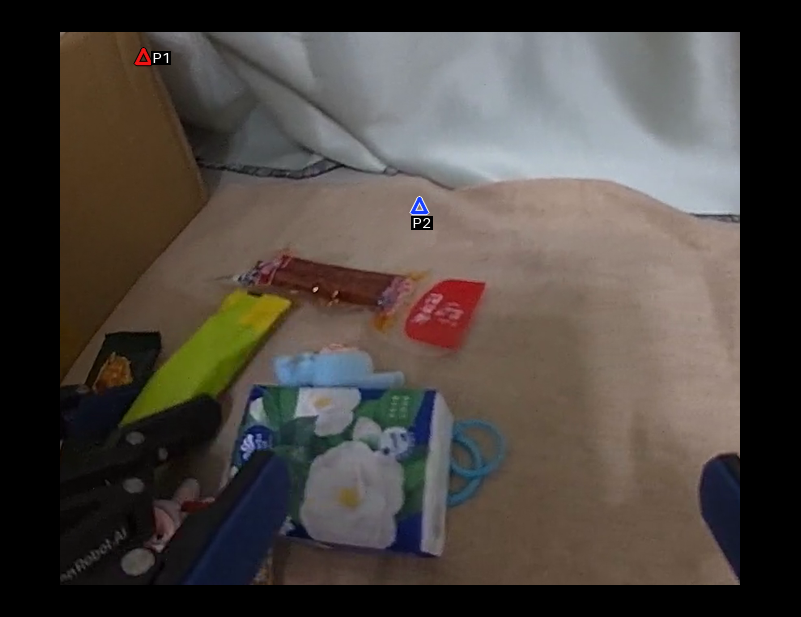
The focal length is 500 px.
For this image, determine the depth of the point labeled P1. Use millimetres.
252 mm

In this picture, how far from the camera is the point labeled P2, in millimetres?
271 mm

